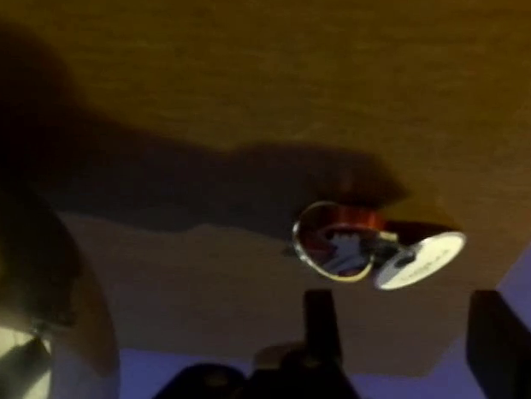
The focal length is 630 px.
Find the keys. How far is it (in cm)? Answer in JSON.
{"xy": [345, 249], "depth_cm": 17.5}
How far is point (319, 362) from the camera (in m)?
0.125
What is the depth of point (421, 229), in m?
0.181
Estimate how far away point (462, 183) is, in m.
0.155
